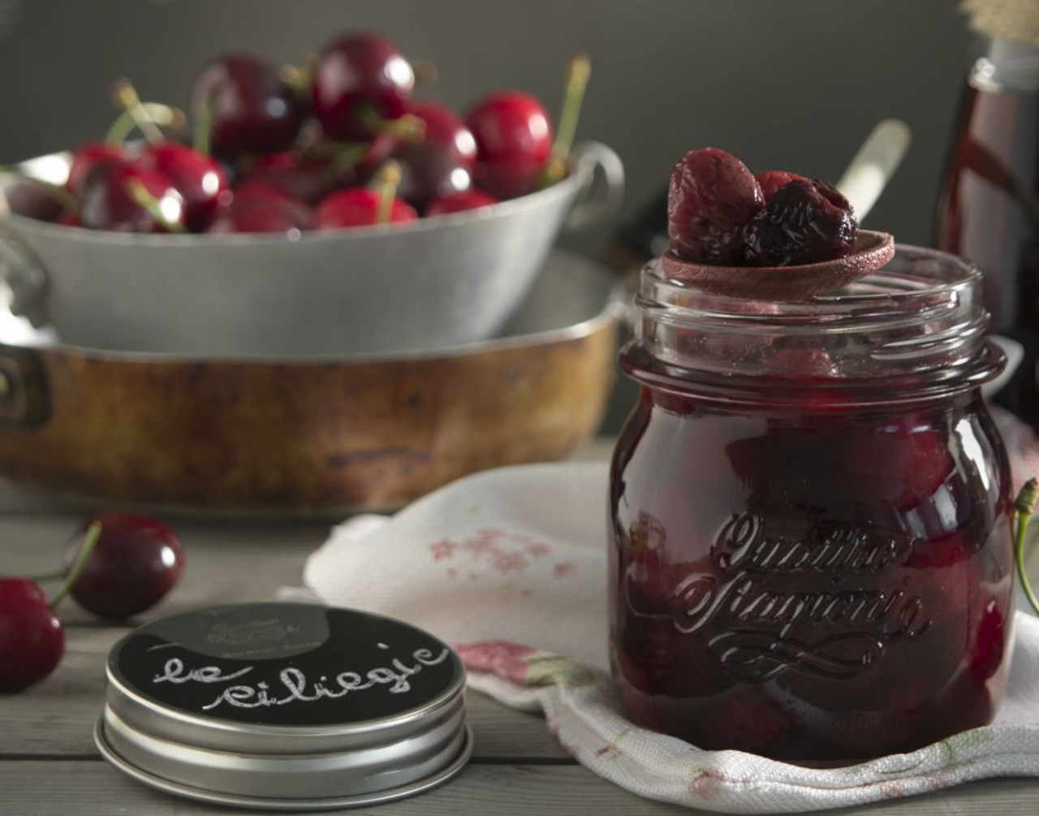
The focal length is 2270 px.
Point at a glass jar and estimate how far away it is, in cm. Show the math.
Pixel: (812, 516)
Opposite edges: (792, 757), (834, 296)
Apparent size = √((834 − 792)² + (757 − 296)²) = 463 px
Actual size ≈ 8.8 cm
Depth = focal length × actual size / apparent size = 2270 × 8.8 / 463 = 43.1 cm
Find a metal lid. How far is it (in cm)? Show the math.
Pixel: (285, 705)
Opposite edges: (107, 700), (463, 712)
Apparent size = √((463 − 107)² + (712 − 700)²) = 356 px
Actual size ≈ 6.9 cm
Depth = focal length × actual size / apparent size = 2270 × 6.9 / 356 = 44.0 cm
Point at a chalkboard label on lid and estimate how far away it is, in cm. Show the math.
Pixel: (285, 666)
Opposite edges: (110, 659), (459, 668)
Apparent size = √((459 − 110)² + (668 − 659)²) = 349 px
Actual size ≈ 7.0 cm
Depth = focal length × actual size / apparent size = 2270 × 7.0 / 349 = 45.5 cm
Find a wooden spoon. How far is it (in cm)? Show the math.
Pixel: (783, 275)
Opposite edges: (669, 280), (894, 255)
Apparent size = √((894 − 669)² + (280 − 255)²) = 226 px
Actual size ≈ 4.2 cm
Depth = focal length × actual size / apparent size = 2270 × 4.2 / 226 = 42.2 cm
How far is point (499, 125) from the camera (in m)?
0.657
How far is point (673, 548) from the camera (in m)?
0.436
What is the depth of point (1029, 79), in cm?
55.7
